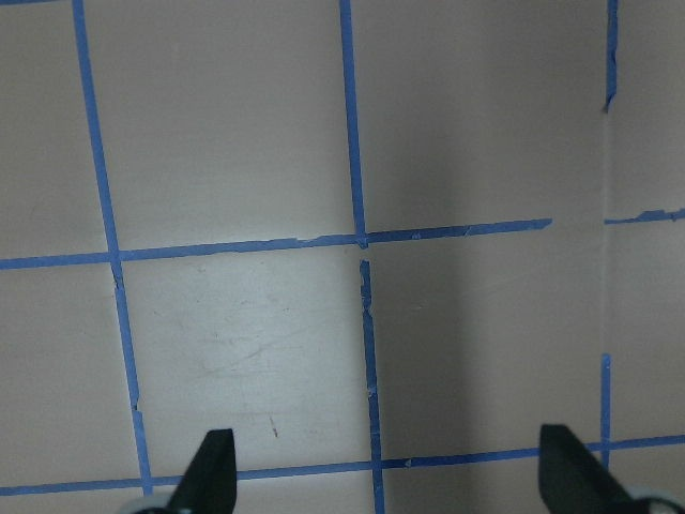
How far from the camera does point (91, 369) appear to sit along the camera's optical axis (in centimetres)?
49.9

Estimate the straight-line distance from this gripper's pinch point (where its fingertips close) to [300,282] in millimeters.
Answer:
335

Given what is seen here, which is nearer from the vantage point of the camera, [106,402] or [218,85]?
[218,85]

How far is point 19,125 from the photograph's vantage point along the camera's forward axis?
0.460 meters

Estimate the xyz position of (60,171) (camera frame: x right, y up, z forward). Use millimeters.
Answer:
(-269, 82, 468)

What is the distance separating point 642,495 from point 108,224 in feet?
2.038

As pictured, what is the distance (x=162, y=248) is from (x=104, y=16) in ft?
0.708

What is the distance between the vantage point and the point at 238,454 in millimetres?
516

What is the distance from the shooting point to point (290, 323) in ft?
1.624

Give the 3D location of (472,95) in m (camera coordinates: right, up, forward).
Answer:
(0.119, 0.152, 0.463)

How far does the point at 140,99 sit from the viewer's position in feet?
1.505

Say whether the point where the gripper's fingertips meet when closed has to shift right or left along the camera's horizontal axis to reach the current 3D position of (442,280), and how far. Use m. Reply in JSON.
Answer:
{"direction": "right", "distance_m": 0.083}

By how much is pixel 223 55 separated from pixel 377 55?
14.1cm

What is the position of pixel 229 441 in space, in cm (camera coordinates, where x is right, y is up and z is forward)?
(-3.3, -5.1, 14.0)

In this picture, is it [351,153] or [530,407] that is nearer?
[351,153]

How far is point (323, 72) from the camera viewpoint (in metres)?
0.458

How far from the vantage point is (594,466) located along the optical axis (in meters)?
0.119

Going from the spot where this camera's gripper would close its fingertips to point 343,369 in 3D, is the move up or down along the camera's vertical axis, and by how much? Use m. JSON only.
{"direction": "down", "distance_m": 0.055}

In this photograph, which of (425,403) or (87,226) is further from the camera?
(425,403)

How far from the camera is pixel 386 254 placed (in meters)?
0.486

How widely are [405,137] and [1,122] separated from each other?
376 mm

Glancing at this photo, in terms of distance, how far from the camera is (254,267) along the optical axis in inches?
19.11

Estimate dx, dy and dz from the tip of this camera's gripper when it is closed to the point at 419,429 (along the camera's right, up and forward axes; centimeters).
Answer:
(6.4, -12.0, 35.5)

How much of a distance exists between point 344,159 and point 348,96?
57 mm

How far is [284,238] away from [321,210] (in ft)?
0.149
